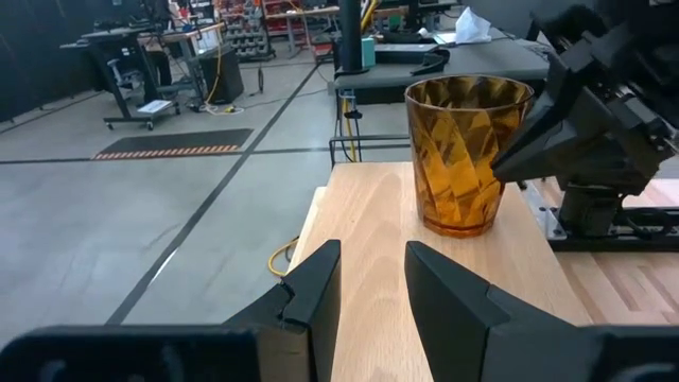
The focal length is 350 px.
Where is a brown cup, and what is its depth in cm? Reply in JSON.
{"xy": [453, 154], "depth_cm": 24.3}
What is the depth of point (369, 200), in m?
0.35
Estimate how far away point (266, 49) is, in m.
5.36
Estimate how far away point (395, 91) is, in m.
0.75
